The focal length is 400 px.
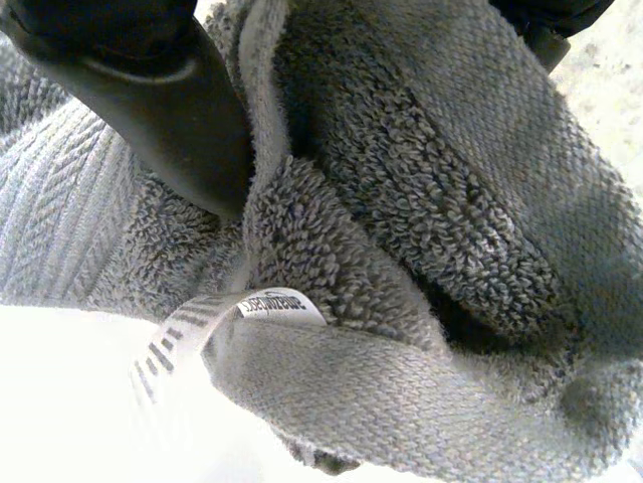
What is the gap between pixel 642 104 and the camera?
48.0 cm

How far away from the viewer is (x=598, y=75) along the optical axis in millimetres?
496

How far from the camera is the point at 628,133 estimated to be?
1.615 ft

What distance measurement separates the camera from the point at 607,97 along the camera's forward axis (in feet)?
1.625
